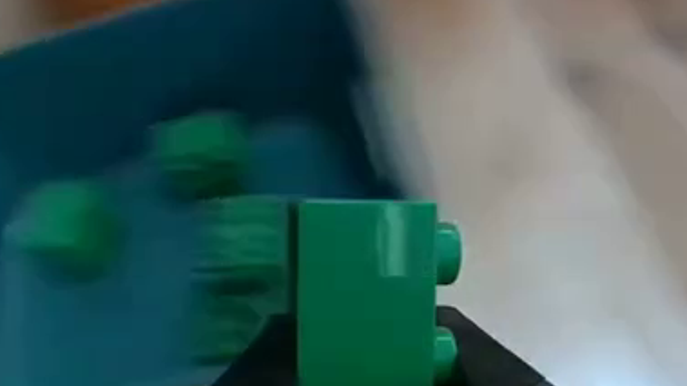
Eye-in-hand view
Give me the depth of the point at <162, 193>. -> Looks like 0.285 m.
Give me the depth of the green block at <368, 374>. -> Looks like 0.075 m.
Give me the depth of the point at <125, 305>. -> Looks like 0.257 m.
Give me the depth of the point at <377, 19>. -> Looks like 0.325 m.
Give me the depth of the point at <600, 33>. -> Looks like 0.297 m.
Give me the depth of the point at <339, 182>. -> Looks like 0.271 m.
